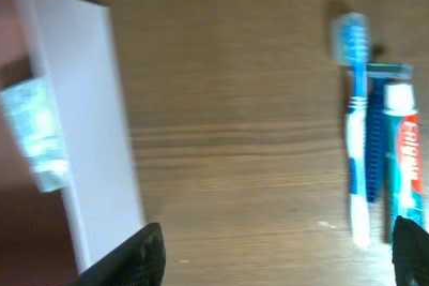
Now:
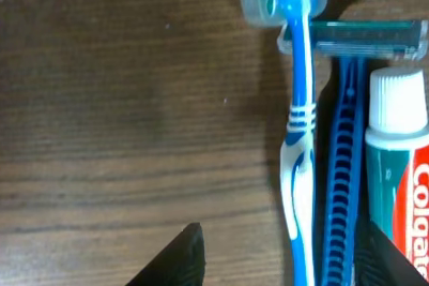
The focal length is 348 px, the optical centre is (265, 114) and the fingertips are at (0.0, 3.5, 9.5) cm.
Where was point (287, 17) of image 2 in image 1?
[352, 62]
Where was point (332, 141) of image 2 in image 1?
[371, 114]
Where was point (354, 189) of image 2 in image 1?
[381, 135]
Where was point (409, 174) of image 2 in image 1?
[404, 126]
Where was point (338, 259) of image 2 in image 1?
[375, 170]
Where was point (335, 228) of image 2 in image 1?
[373, 155]
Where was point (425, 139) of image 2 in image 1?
[411, 111]
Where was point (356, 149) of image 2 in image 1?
[382, 117]
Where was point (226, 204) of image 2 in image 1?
[320, 145]
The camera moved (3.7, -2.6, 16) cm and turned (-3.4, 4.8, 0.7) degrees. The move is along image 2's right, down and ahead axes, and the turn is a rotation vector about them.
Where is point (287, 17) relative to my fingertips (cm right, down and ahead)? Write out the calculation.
Match in image 1: (352, 62)
Lens distortion: small
Corrected for the turn = (352, 62) rotated by (3.4, -4.8, -0.7) degrees = (322, 41)
Disparity in x = 322 - 287 = 35 px
Pixels from centre = 322 - 265 = 57 px
Depth = (focal length × move right - pixels from centre × move ahead) / disparity = (348 × 3.7 - 57 × 16) / 35 = (1287.6 - 912) / 35 = 375.6 / 35 = 10.7 cm
Right of the camera = (x - centre x) × depth / focal length = (287 - 265) × 10.7 / 348 = 0.7 cm
Down from the camera = (y - centre y) × depth / focal length = (17 - 114) × 10.7 / 348 = -3.0 cm
Offset = (right, down, depth) - fingertips = (0.7, -3.0, 10.7) - (0.0, 3.5, 9.5) = (0.7, -6.5, 1.2) cm
Between the fingers? no
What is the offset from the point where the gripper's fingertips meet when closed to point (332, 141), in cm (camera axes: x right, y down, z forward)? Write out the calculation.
Match in image 1: (371, 114)
Lens distortion: small
Corrected for the turn = (371, 114) rotated by (3.4, -4.8, -0.7) degrees = (340, 92)
Disparity in y = 92 - 141 = -49 px
Pixels from centre = 92 - 114 = -22 px
Depth = (focal length × move down - pixels from centre × move ahead) / disparity = (348 × (-2.6) - (-22) × 16) / (-49) = (-904.8 - (-352)) / (-49) = -552.8 / (-49) = 11.3 cm
Right of the camera = (x - centre x) × depth / focal length = (332 - 265) × 11.3 / 348 = 2.2 cm
Down from the camera = (y - centre y) × depth / focal length = (141 - 114) × 11.3 / 348 = 0.9 cm
Offset = (right, down, depth) - fingertips = (2.2, 0.9, 11.3) - (0.0, 3.5, 9.5) = (2.2, -2.6, 1.8) cm
Between the fingers? no
